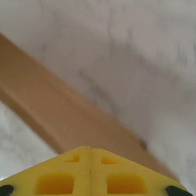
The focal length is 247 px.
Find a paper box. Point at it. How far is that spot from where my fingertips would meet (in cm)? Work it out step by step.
Where the fingertips would meet: at (90, 160), depth ≈ 9.3 cm
Paper box: at (46, 97), depth ≈ 21.6 cm
Forward = object depth - fingertip depth = 21.6 - 9.3 = 12.3 cm
Right of the fingertips ≈ -3.8 cm
Down from the fingertips ≈ -0.8 cm
Distance = √(forward² + right² + down²) = √(12.3² + (-3.8)² + (-0.8)²) = 12.9 cm
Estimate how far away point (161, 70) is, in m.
0.367
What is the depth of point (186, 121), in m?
0.335
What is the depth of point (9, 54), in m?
0.243
